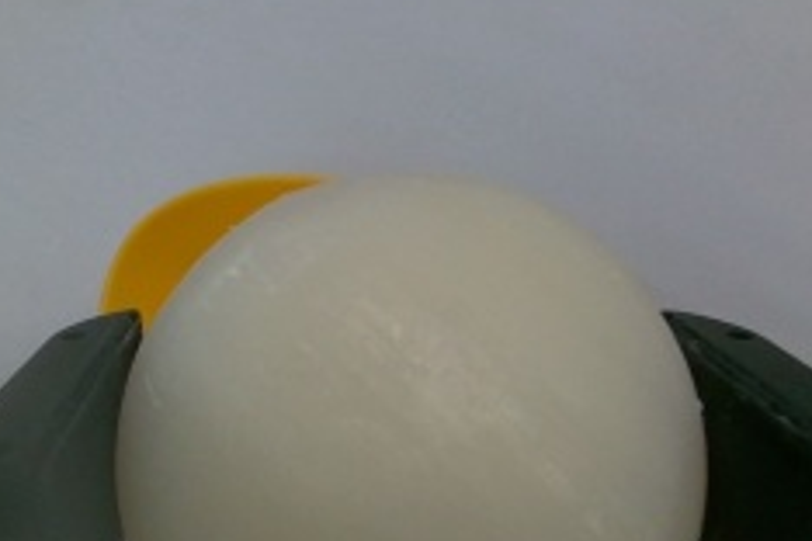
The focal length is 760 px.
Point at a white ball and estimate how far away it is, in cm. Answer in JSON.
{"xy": [411, 452], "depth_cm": 7.1}
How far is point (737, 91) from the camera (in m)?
0.204
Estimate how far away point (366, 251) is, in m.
0.078
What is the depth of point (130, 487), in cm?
8.1
